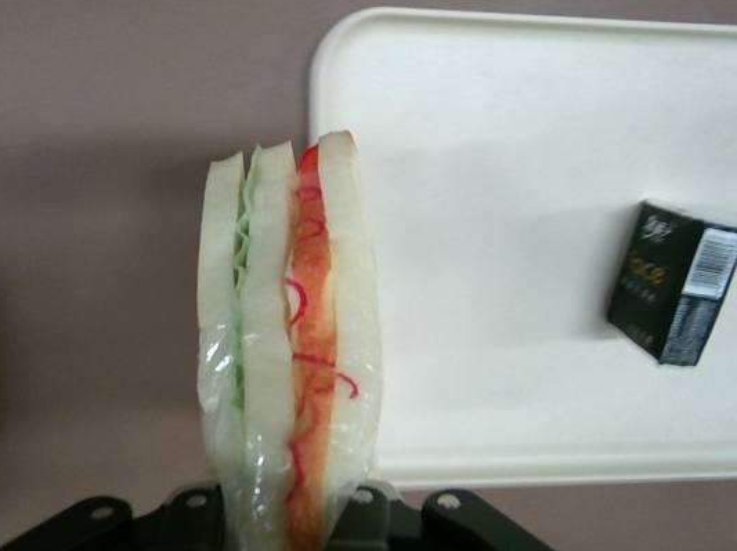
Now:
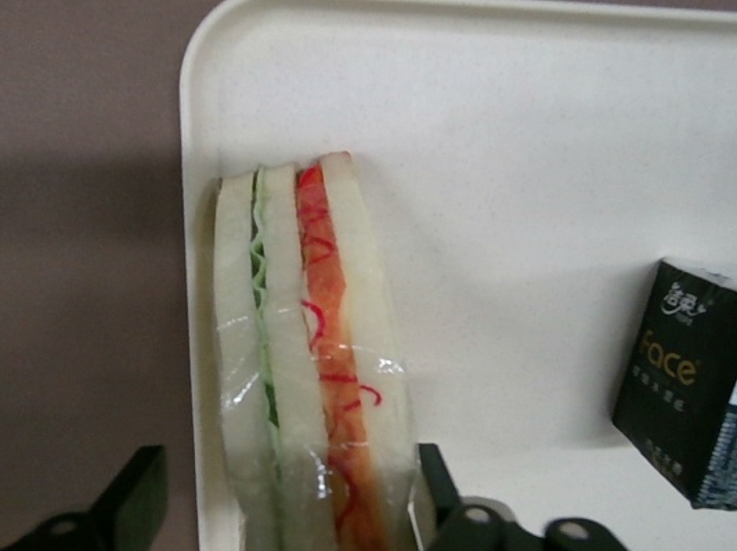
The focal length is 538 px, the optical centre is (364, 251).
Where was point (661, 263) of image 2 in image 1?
[643, 203]
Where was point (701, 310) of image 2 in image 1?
[668, 231]
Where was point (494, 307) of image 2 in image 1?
[523, 235]
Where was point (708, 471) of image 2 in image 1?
[669, 338]
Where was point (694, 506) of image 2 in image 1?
[659, 362]
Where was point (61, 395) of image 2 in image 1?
hidden
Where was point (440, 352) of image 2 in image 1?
[484, 268]
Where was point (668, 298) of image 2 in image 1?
[647, 226]
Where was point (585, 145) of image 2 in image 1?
[590, 118]
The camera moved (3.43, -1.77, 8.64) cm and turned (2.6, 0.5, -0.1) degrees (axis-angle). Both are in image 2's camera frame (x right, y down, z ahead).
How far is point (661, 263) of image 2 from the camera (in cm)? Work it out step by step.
Match in image 1: (643, 203)
Lens distortion: small
Corrected for the turn = (643, 203) rotated by (-2.6, -0.5, 0.1) degrees = (636, 228)
Parallax in y = 228 - 263 = -35 px
Pixels from centre = 228 - 251 = -23 px
Depth = (focal length * move down - pixels from centre * move ahead) / parallax = (538 * (-1.77) - (-23) * 8.64) / (-35) = (-952.26 - (-198.72)) / (-35) = -753.54 / (-35) = 21.5 cm
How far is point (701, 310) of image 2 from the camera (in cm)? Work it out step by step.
Match in image 1: (668, 231)
Lens distortion: small
Corrected for the turn = (668, 231) rotated by (-2.6, -0.5, 0.1) degrees = (662, 256)
Parallax in y = 256 - 310 = -54 px
Pixels from centre = 256 - 251 = 5 px
Depth = (focal length * move down - pixels from centre * move ahead) / parallax = (538 * (-1.77) - 5 * 8.64) / (-54) = (-952.26 - 43.2) / (-54) = -995.46 / (-54) = 18.4 cm
